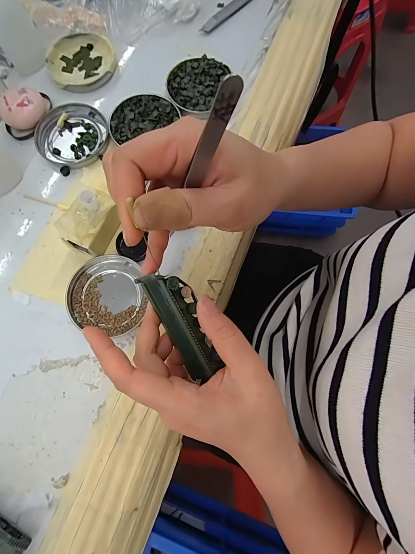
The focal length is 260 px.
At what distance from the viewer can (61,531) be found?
19.1cm

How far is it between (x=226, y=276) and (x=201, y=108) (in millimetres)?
197

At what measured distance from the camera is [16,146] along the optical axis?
0.29m

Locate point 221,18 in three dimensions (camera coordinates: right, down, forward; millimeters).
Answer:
(15, -323, 357)

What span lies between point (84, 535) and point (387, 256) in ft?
1.04

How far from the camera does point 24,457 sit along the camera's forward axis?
0.21 metres

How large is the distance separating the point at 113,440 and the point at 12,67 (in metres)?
0.44

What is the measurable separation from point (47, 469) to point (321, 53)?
0.54m

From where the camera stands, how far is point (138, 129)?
0.994 ft

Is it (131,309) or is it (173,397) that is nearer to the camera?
(173,397)

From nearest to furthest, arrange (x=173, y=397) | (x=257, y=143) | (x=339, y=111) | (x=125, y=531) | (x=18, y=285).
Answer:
(x=173, y=397) → (x=125, y=531) → (x=18, y=285) → (x=257, y=143) → (x=339, y=111)

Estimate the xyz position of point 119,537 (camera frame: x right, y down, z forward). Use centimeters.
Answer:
(-7.1, 20.9, 19.3)

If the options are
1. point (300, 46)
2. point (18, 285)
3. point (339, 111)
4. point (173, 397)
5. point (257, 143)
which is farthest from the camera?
point (339, 111)

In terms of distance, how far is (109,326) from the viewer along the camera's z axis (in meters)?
0.24

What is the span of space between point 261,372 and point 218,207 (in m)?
0.10

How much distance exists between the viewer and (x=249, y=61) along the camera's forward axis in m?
0.35

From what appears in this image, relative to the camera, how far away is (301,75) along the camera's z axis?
1.100 ft

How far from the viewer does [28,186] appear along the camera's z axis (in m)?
0.28

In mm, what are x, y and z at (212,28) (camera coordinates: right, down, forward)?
(3, -308, 354)

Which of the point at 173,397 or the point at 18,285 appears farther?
the point at 18,285

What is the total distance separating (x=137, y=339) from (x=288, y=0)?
18.50 inches

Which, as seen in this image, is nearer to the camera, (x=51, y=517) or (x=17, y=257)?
(x=51, y=517)

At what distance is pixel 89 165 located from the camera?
0.29 m
